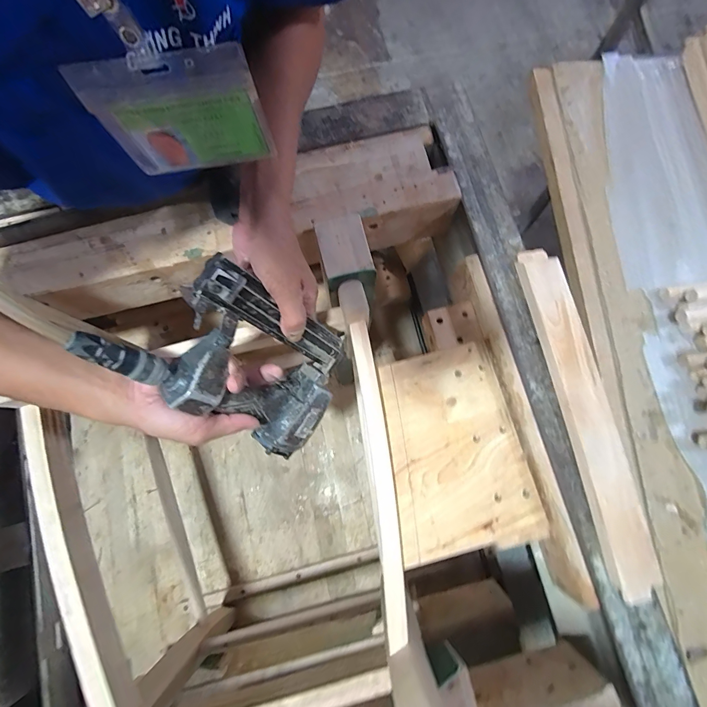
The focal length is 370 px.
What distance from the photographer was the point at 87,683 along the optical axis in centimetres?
39.4

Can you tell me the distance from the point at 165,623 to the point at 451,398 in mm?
775

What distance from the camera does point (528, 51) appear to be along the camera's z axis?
63.96 inches

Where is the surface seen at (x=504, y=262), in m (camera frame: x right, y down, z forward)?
(0.196, -0.118, 0.480)

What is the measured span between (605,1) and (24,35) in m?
2.29

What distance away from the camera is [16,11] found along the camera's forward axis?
0.17 meters

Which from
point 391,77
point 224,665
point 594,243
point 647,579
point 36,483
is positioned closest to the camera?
point 647,579

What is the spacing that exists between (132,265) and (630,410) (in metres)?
0.67

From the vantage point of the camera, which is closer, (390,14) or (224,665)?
(224,665)

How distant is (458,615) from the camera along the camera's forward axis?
60.7 centimetres

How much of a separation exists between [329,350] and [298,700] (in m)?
0.38

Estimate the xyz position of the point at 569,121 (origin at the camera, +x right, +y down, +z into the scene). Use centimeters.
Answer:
(35.0, -37.6, 59.9)

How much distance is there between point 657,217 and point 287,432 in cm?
62.6

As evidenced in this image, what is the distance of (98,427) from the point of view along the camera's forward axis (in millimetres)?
852

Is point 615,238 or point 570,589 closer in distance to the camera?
point 570,589

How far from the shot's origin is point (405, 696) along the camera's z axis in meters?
0.34

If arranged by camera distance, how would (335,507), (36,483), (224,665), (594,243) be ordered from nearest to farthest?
(36,483), (594,243), (224,665), (335,507)

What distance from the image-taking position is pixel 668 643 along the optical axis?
15.06 inches

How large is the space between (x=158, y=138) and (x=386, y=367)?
0.34m

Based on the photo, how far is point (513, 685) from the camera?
1.362 feet

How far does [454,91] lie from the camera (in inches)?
21.08

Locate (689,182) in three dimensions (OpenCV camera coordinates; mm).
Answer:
(514, -262, 566)
